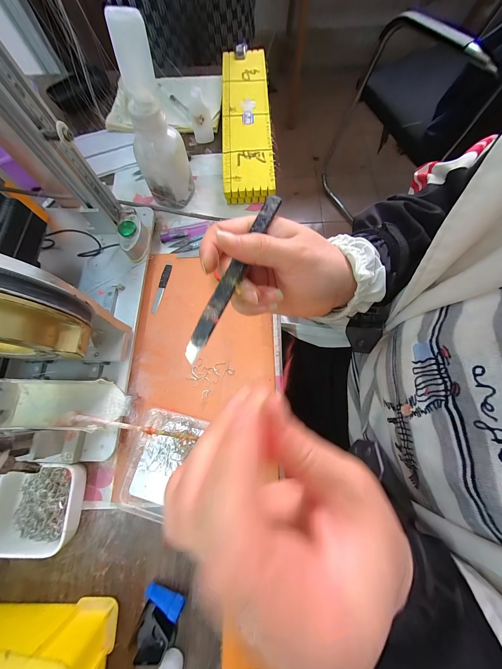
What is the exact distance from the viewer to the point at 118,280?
12.51 inches

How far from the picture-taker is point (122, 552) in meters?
0.252

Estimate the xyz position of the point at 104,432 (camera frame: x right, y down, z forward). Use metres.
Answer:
(-0.166, 0.112, 0.264)

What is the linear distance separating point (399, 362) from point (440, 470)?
0.282ft

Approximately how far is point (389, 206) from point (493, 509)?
0.255 meters

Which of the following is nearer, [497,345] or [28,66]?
[497,345]

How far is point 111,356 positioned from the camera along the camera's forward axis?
0.891 ft

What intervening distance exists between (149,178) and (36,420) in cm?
34.2

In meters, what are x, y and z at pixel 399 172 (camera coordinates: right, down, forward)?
(0.704, -0.764, 1.099)

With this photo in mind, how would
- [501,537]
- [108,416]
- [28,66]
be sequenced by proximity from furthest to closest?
[28,66] > [108,416] > [501,537]

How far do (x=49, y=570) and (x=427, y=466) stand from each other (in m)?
0.389

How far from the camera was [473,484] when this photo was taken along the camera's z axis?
0.494 ft

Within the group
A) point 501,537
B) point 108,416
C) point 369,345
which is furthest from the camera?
point 108,416

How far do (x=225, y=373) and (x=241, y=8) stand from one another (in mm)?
766

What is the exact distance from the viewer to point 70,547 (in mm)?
253

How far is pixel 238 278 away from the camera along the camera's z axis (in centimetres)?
15.9

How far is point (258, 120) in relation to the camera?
39.3 cm

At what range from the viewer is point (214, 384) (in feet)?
0.972

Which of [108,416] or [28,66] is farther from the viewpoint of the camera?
[28,66]

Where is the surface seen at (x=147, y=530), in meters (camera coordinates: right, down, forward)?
(-0.112, 0.214, 0.253)

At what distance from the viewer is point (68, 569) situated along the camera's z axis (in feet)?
0.812

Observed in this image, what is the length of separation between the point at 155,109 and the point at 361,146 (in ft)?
4.109
